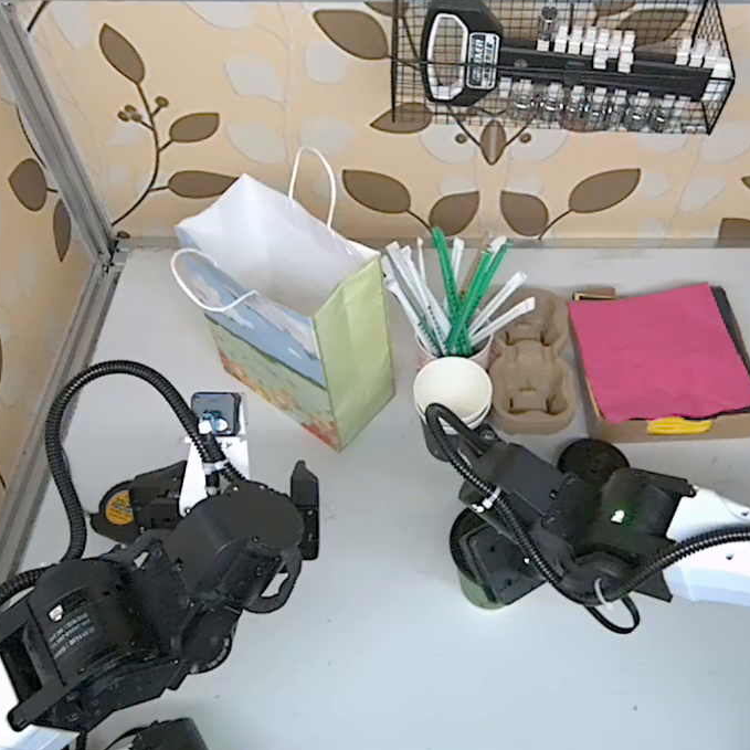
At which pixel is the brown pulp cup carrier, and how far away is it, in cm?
(532, 375), 101.6 cm
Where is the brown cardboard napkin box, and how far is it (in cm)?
(726, 423), 99.3 cm
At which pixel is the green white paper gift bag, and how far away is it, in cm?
(302, 310), 81.7 cm
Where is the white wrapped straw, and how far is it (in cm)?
(403, 270), 95.4 cm
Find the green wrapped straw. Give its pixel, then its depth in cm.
(458, 310), 98.2 cm
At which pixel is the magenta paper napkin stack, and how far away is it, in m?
(671, 352), 1.048 m
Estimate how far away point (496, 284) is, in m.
0.966
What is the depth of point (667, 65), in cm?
84.0
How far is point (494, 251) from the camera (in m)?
0.946
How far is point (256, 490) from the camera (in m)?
0.510
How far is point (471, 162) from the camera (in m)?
1.147
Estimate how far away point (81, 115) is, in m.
1.096
